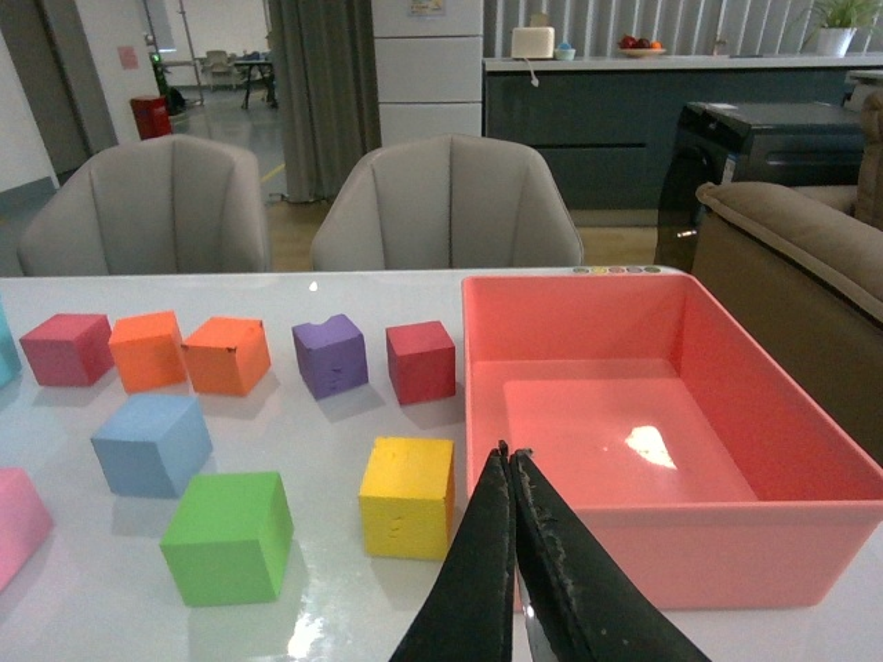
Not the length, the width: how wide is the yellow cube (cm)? 6.3
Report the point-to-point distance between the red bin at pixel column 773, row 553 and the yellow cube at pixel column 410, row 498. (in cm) 22.2
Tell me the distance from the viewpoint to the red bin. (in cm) 32.2
